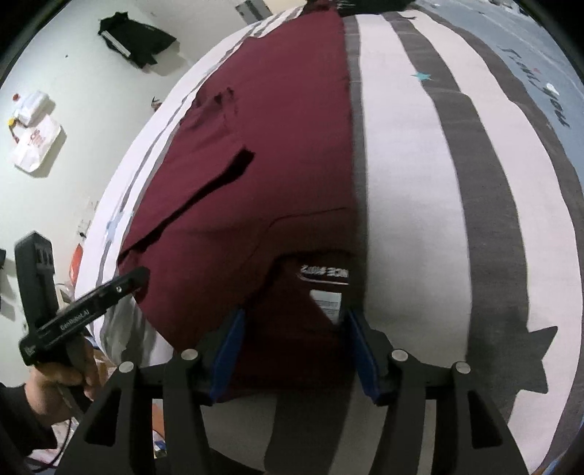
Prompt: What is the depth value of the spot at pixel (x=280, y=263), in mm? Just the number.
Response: 131

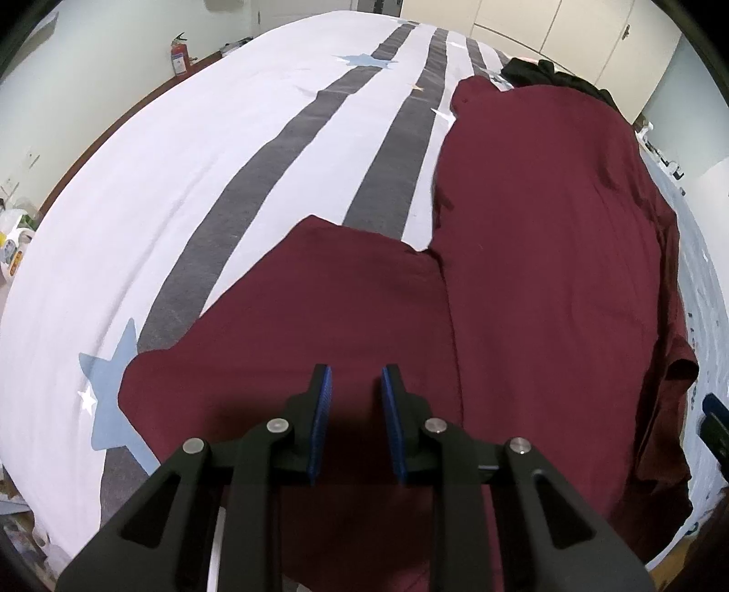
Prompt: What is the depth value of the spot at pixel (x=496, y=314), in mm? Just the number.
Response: 168

